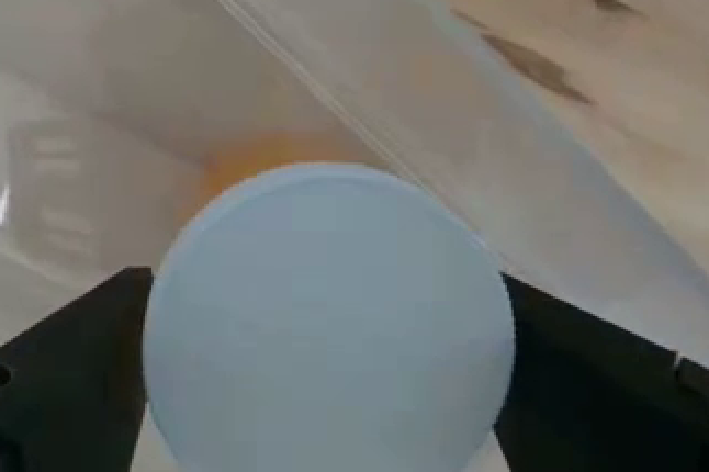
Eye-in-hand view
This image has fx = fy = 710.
* **side offset from the jaws to the white cap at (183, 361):** Left: 1.8 cm.
* **camera depth of the white cap:** 8.1 cm.
